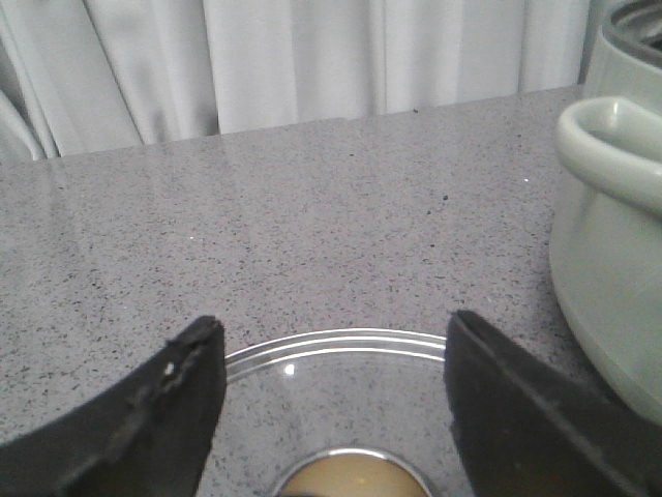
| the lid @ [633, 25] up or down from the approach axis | up |
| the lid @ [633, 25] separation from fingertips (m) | 0.19 |
